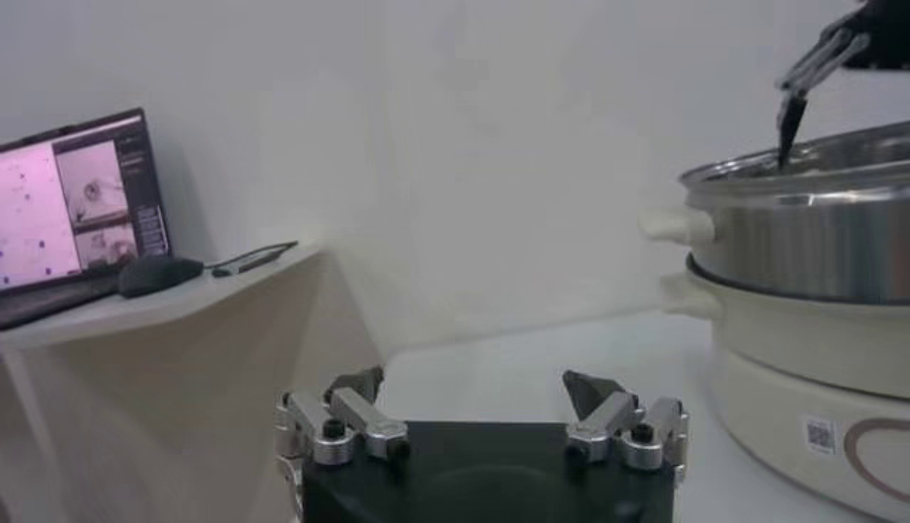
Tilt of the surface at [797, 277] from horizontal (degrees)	85
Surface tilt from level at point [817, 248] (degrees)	85
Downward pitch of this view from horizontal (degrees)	11
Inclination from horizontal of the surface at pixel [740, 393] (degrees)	85
